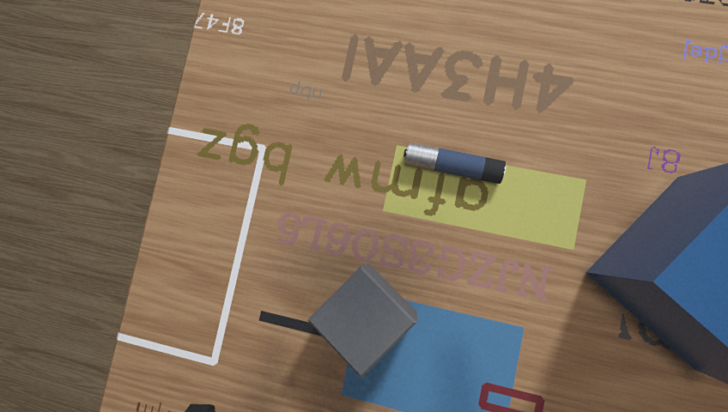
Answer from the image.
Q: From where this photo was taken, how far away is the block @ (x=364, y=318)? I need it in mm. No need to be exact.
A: About 178 millimeters.
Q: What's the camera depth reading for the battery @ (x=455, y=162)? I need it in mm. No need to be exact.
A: About 200 millimeters.
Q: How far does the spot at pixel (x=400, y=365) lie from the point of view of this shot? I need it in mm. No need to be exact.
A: About 204 millimeters.
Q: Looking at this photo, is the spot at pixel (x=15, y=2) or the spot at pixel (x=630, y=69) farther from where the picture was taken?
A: The spot at pixel (x=15, y=2).
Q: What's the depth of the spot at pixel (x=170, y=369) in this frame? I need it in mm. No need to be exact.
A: About 217 millimeters.
